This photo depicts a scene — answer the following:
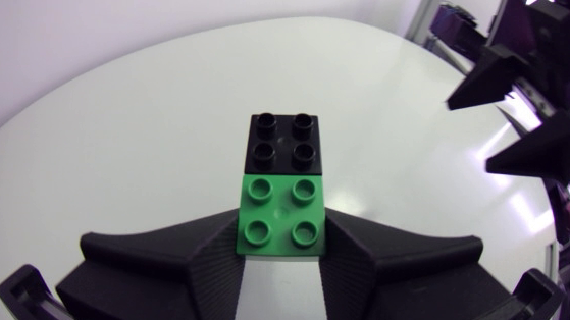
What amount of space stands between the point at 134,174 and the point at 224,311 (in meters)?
0.182

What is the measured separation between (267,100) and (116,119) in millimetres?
196

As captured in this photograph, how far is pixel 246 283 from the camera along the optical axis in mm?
158

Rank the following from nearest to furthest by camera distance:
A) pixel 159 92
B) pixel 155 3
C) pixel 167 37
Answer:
pixel 159 92
pixel 155 3
pixel 167 37

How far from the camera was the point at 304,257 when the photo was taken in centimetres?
7.9

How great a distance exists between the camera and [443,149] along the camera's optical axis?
0.314 meters

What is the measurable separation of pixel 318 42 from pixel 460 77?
57.1cm

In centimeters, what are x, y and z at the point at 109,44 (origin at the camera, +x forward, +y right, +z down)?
(28.0, -30.6, -19.8)

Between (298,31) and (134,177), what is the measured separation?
45.6 cm

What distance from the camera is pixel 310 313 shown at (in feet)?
0.497

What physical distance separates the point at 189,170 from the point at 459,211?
13.12 inches

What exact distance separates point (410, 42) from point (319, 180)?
2.791 feet

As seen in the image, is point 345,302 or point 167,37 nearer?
point 345,302

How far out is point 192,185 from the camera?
0.199 m

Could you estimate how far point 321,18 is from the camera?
57.5 centimetres

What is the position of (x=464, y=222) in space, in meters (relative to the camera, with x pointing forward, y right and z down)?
(0.232, 0.238, 0.086)

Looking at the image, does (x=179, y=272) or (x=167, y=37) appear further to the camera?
(x=167, y=37)

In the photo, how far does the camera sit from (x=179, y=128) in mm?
236

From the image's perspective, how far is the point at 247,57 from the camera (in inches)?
13.81

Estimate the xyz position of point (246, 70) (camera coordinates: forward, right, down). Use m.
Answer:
(0.326, -0.058, -0.133)

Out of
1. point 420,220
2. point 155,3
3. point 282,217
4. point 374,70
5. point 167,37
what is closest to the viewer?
point 282,217

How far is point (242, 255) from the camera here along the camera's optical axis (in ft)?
0.270

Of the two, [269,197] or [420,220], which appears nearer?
[269,197]
